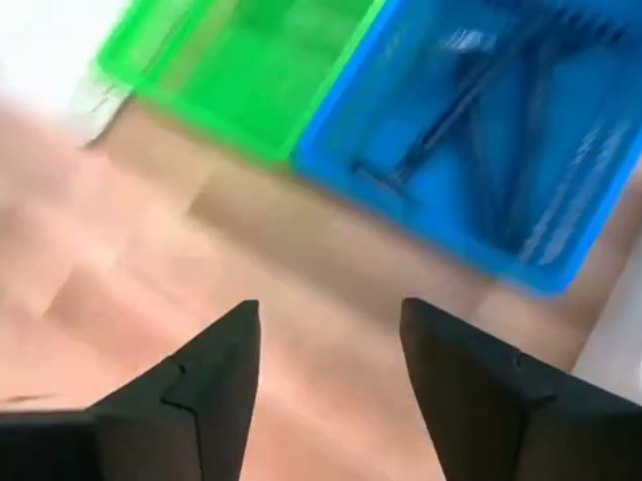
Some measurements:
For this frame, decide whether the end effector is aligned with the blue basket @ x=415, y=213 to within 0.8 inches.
no
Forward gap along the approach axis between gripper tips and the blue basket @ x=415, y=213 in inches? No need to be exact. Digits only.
3
